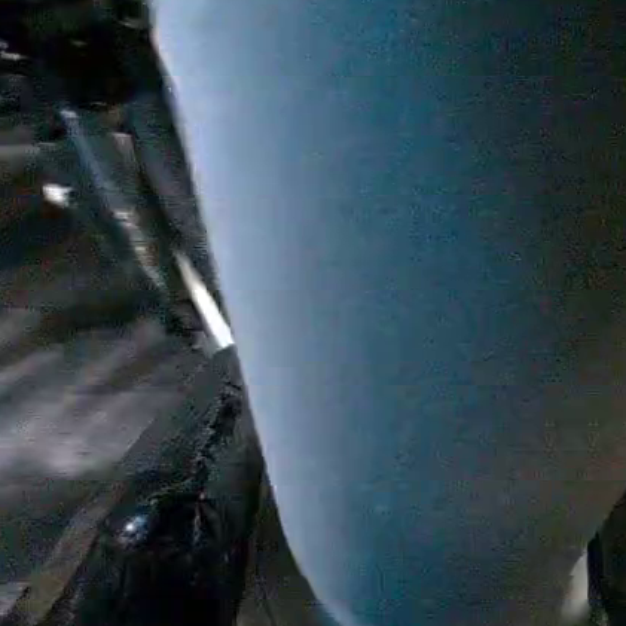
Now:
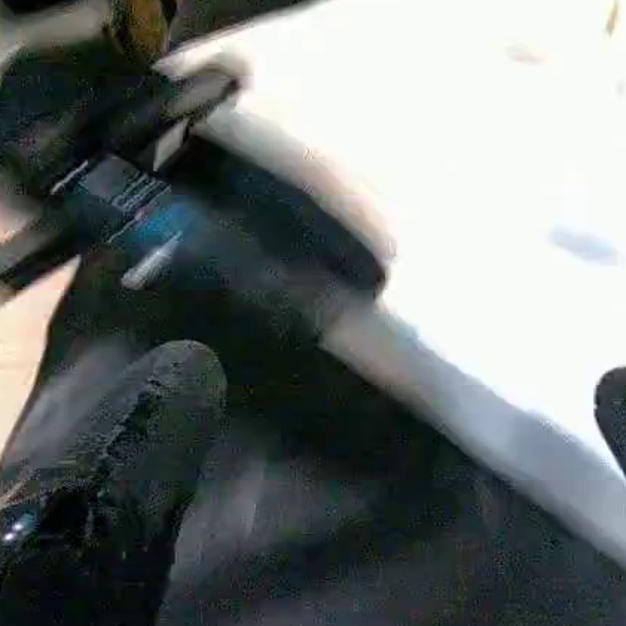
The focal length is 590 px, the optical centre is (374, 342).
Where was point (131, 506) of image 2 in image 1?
on the gripper
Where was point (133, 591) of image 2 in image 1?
on the gripper
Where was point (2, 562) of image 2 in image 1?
on the gripper
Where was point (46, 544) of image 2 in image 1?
on the gripper
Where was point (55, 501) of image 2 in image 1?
on the gripper
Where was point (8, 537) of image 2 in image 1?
on the gripper
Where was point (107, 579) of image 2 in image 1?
on the gripper
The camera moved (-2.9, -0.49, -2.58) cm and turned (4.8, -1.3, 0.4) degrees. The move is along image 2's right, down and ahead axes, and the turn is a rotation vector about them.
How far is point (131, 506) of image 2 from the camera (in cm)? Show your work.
Same point in image 1: it moves with the camera, so can't triangulate
Depth by eye ≈ 6.9 cm
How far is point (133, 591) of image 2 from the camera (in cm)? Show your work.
Same point in image 1: it moves with the camera, so can't triangulate
Depth by eye ≈ 6.9 cm
